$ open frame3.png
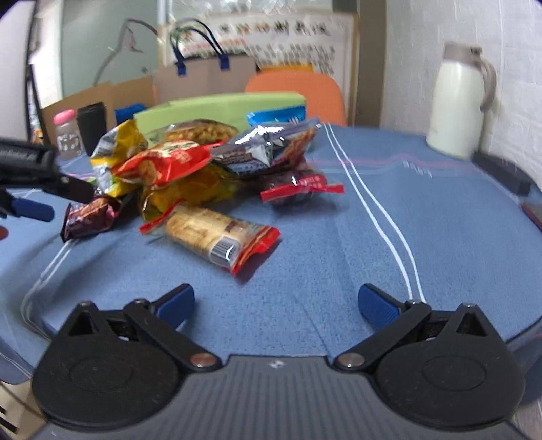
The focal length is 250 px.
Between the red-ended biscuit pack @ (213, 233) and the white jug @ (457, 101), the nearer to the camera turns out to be the red-ended biscuit pack.
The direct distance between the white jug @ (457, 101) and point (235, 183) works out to 19 in.
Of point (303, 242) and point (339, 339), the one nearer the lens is point (339, 339).
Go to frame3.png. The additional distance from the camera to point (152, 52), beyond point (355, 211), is 29 in.
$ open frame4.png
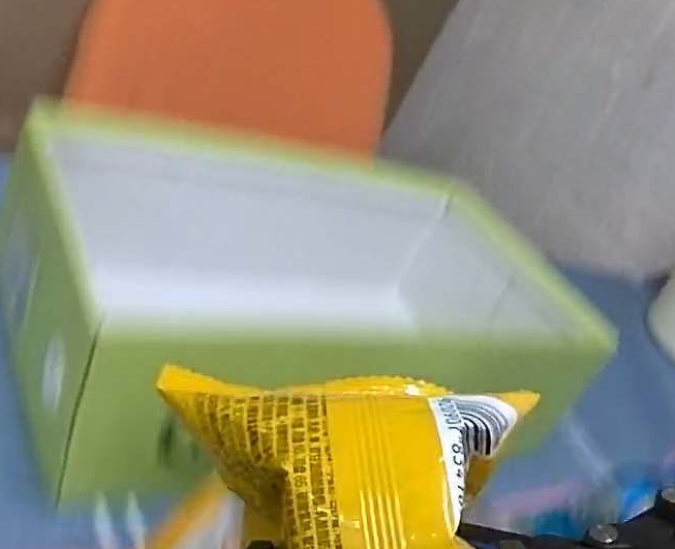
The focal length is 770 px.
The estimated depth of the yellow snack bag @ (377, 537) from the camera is 5 in.
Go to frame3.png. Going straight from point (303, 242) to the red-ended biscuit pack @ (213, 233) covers 3 in.
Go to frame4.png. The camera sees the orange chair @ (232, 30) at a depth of 30 in.
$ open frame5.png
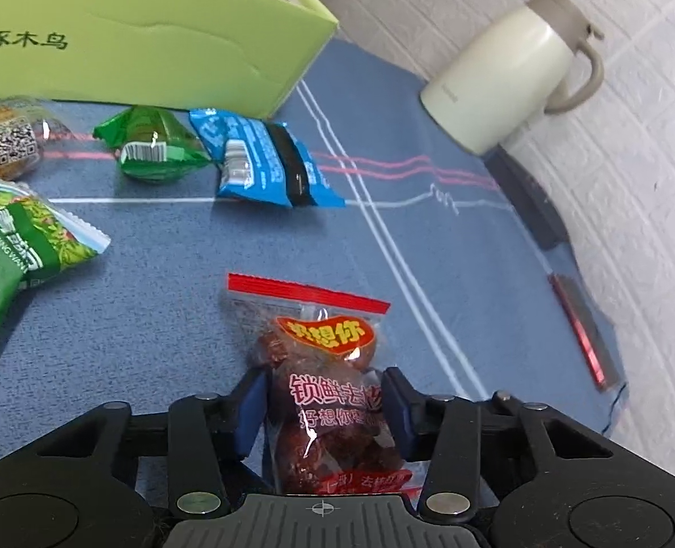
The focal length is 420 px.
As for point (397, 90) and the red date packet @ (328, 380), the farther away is point (397, 90).
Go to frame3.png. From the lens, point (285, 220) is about 9 in away.
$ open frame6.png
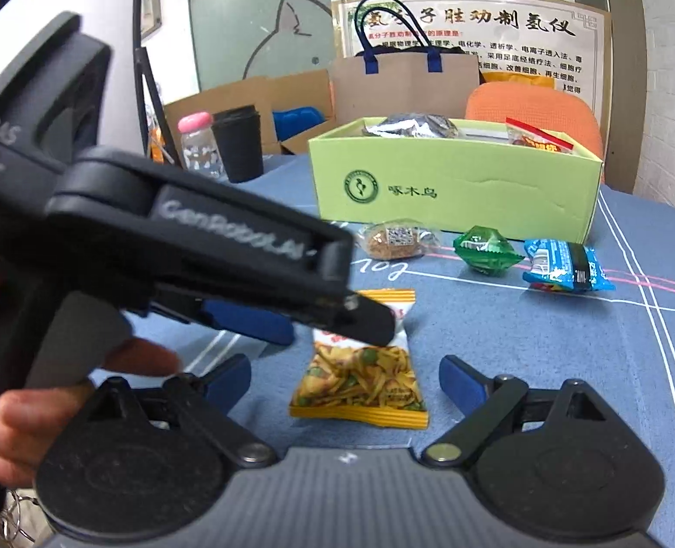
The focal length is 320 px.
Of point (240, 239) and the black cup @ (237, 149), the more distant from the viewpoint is the black cup @ (237, 149).
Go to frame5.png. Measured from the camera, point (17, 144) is 5 in away.
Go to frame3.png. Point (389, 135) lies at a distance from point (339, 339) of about 22 in.
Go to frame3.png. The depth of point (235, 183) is 11 in.
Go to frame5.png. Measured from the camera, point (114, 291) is 6 in away.
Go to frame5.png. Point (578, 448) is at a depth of 3 in.
